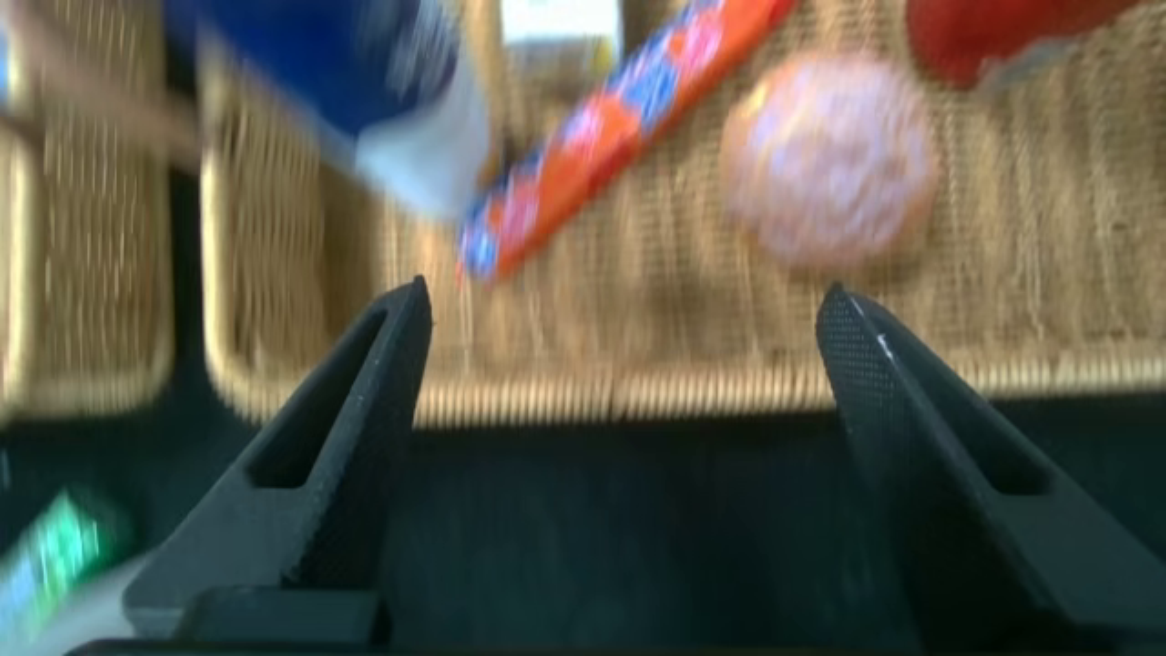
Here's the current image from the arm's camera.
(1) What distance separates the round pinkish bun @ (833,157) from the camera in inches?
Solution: 7.2
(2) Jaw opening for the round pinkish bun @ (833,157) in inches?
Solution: 2.7
